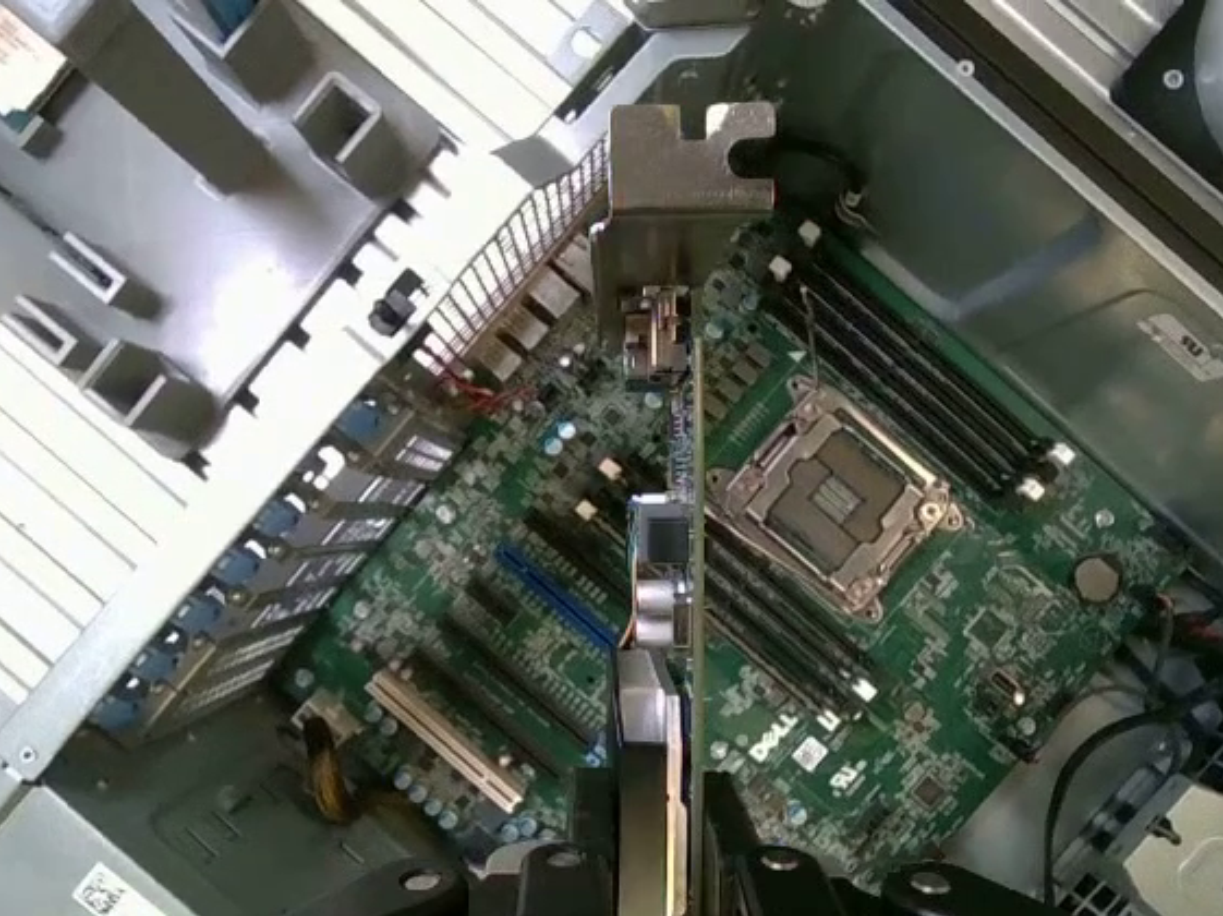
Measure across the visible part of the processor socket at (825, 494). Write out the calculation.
Real size ≈ 8.2 cm
Opposite edges: (765, 441), (902, 562)
Size in the image = √((902 - 765)² + (562 - 441)²) = 183 px
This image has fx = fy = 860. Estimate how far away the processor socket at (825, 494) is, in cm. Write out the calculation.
Depth = focal length · real size / size in the image = 860 · 8.2 / 183 = 38.5 cm
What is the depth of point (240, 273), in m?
0.408
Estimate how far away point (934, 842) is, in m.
0.391
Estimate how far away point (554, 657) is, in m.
0.391
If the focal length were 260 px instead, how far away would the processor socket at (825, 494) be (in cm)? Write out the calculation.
Depth = focal length · real size / size in the image = 260 · 8.2 / 183 = 11.7 cm
